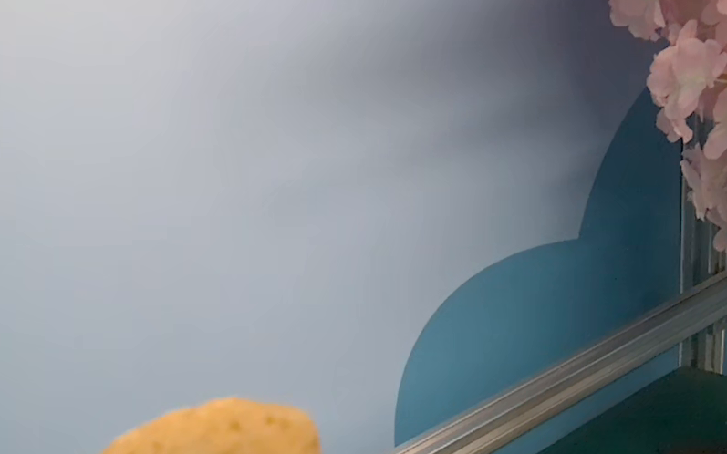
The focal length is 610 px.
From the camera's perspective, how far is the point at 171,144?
1.333 ft

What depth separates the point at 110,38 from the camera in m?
0.383

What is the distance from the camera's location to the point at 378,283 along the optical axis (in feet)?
1.654

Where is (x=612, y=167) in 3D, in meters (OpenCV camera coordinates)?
(0.243, -0.048, 0.638)

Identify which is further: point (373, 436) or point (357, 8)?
point (373, 436)

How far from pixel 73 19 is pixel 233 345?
21.8 centimetres

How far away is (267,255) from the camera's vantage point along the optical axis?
450 mm

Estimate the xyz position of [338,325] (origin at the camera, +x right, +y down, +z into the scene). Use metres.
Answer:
(-0.021, 0.078, 0.488)

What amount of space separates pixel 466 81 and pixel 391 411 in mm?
265

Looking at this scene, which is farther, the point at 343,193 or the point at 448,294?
the point at 448,294

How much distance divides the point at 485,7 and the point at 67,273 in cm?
37.4

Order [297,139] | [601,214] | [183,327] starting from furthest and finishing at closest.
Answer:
[601,214] > [297,139] > [183,327]

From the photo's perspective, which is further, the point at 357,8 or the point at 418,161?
the point at 418,161

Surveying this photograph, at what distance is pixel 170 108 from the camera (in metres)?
0.405

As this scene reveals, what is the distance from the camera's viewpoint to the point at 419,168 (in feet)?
1.689

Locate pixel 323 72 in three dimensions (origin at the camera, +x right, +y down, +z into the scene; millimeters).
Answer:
(-31, -98, 461)

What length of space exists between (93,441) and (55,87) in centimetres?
21.3

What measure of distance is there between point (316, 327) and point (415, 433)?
144 mm

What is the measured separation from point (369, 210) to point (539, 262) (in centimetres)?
19.9

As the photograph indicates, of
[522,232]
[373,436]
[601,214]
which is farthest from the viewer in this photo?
[601,214]

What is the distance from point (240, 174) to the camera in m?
0.433

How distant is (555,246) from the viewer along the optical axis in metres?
0.608

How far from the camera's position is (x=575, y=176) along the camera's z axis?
2.010 ft
